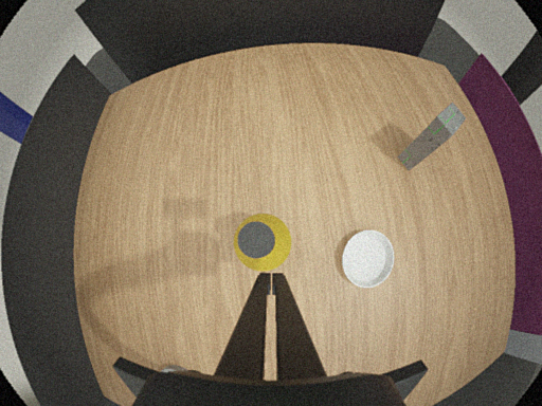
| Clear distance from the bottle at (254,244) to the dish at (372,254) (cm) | 7.5 |
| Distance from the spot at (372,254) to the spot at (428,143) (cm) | 18.9 |
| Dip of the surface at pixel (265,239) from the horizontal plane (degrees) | 0 |
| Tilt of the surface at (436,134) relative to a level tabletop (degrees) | 90 |
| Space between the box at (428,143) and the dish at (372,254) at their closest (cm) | 13.5 |
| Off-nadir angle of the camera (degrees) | 15 |
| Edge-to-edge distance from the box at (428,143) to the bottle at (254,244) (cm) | 24.2 |
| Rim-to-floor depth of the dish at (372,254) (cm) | 1.4 |
